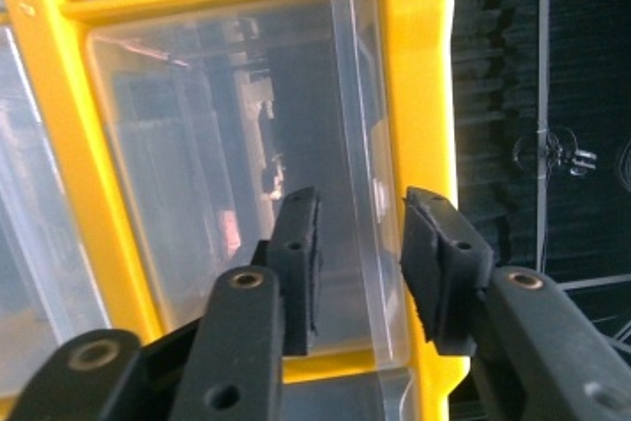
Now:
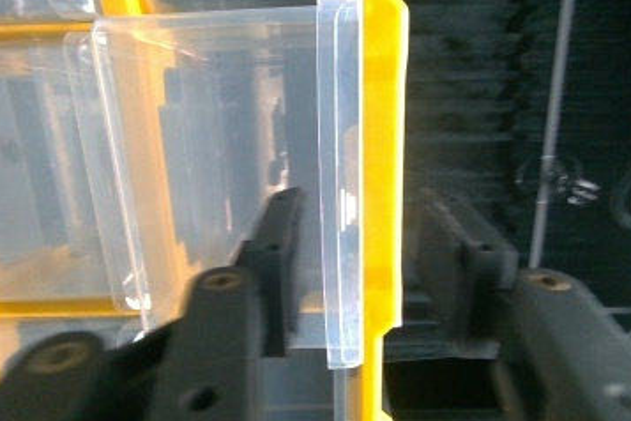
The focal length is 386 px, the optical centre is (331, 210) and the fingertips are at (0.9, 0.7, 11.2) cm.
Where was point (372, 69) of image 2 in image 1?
[405, 35]
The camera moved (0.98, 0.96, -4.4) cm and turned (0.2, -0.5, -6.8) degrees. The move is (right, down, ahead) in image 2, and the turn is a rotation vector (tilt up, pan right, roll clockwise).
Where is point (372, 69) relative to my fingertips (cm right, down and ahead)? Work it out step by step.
In image 1: (405, 35)
Lens distortion: small
With the camera's turn undone = (405, 35) rotated by (-0.2, 0.5, 6.8) degrees = (429, 46)
Shift in x = 429 - 372 = 57 px
Pixels from centre = 429 - 331 = 98 px
Depth = (focal length * move right - pixels from centre * move ahead) / shift = (386 * 0.98 - 98 * (-4.4)) / 57 = (378.28 - (-431.2)) / 57 = 809.48 / 57 = 14.2 cm
Right of the camera = (x - centre x) * depth / focal length = (372 - 331) * 14.2 / 386 = 1.5 cm
Down from the camera = (y - centre y) * depth / focal length = (69 - 210) * 14.2 / 386 = -5.2 cm
From the fingertips = (right, down, depth) - fingertips = (1.5, -5.2, 14.2) - (0.9, 0.7, 11.2) = (0.6, -5.9, 3.0) cm
Would closing now pinch that exact spot? no
